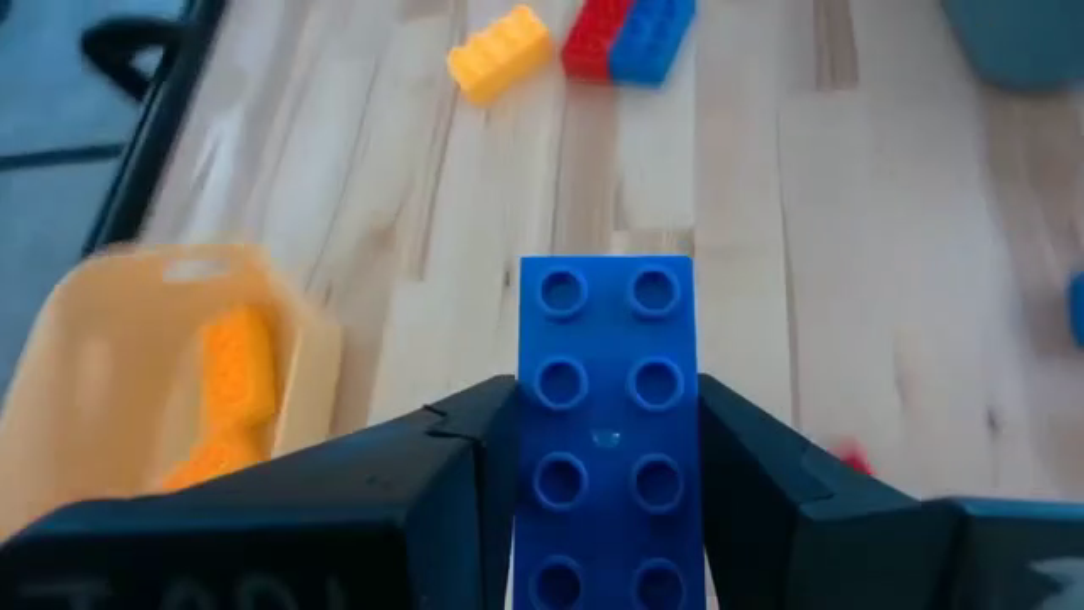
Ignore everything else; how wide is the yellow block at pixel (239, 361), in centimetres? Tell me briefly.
Roughly 3.6 centimeters.

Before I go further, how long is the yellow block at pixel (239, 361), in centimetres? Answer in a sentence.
I'd guess 6.8 centimeters.

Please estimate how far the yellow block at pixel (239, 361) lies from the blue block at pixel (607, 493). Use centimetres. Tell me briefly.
roughly 28.2 centimeters

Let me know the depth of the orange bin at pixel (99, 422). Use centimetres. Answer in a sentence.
Its depth is about 29.4 centimeters.

